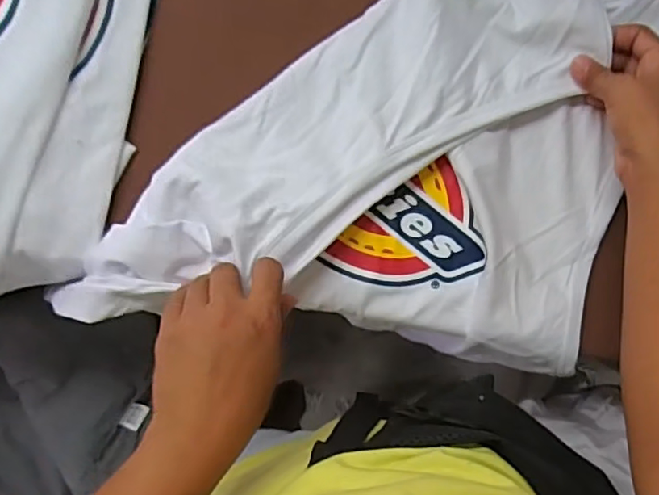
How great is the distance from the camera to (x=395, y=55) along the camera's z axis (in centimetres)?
43.8

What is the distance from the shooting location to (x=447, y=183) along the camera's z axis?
45.3 centimetres

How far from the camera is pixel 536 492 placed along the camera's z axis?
32.9 cm

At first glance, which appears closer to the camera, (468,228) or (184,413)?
(184,413)

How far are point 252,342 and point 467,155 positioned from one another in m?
0.218

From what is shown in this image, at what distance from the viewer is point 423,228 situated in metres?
0.451

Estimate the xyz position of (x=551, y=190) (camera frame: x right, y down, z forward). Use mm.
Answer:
(183, -47, 451)

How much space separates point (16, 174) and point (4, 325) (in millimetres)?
354

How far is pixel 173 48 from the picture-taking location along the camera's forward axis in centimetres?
47.0

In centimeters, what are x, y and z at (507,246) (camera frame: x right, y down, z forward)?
(14.1, -0.1, 43.5)

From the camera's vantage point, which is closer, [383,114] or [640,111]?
[640,111]

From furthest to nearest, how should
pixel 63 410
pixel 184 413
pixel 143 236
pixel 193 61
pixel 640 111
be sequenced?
1. pixel 63 410
2. pixel 193 61
3. pixel 143 236
4. pixel 640 111
5. pixel 184 413

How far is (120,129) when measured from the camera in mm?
456

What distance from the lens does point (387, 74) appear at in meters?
0.438

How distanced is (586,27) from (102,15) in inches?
13.70

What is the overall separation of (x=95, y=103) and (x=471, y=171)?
270mm

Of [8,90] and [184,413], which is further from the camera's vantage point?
[8,90]

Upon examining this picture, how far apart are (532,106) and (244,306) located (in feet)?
0.894

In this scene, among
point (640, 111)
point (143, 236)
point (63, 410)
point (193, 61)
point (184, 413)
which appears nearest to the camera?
point (184, 413)

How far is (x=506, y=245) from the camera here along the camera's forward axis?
436 millimetres

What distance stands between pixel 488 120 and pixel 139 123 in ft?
0.852

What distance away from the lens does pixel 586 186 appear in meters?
0.449

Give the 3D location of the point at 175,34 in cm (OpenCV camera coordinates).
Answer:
(-10.8, -15.5, 47.1)
